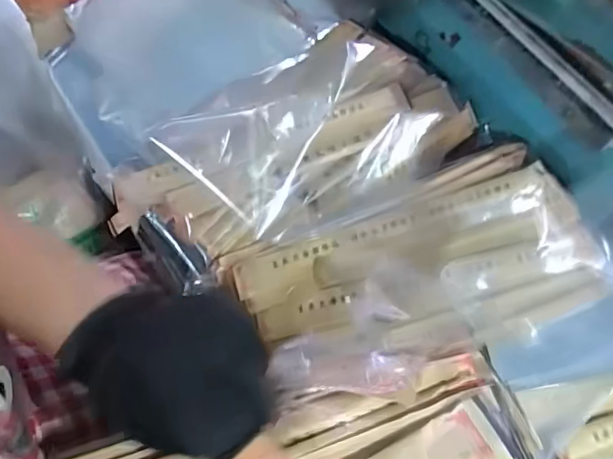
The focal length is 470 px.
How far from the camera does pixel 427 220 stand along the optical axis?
0.36 m

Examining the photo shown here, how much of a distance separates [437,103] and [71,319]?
33.7 cm

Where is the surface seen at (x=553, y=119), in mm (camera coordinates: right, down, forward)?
(204, -91, 390)

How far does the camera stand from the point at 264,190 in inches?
15.48

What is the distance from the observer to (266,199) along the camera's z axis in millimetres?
393

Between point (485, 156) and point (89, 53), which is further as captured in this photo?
point (89, 53)

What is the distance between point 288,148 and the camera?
402 mm

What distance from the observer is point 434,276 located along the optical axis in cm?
35.5

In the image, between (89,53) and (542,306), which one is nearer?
(542,306)

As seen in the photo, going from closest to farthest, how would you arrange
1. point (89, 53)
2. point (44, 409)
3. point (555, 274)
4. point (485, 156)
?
1. point (44, 409)
2. point (555, 274)
3. point (485, 156)
4. point (89, 53)

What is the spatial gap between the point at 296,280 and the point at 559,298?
203 mm

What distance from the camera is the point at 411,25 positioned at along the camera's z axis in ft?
1.52

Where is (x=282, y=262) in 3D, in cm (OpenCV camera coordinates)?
(-1.8, 2.5, 36.0)

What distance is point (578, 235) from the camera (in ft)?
1.21

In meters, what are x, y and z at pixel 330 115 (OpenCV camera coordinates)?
(0.020, -0.100, 0.412)

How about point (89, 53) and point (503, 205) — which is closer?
point (503, 205)

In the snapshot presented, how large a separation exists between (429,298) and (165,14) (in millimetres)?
414

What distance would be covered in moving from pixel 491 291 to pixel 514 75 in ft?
0.63

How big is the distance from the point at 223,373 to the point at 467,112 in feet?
1.07

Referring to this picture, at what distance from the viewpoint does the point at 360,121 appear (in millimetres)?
411

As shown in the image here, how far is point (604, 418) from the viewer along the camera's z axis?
36.0cm

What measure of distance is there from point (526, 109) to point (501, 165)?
2.17 inches

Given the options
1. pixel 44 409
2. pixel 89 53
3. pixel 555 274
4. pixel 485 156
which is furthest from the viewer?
pixel 89 53
